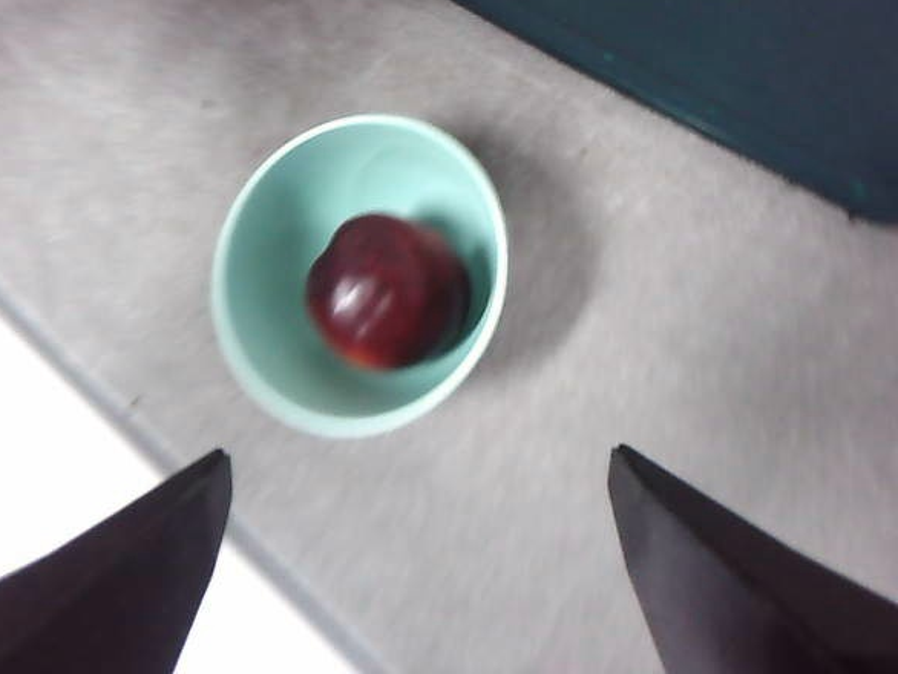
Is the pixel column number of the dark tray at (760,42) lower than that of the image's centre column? no
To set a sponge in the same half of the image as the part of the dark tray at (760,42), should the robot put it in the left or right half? right
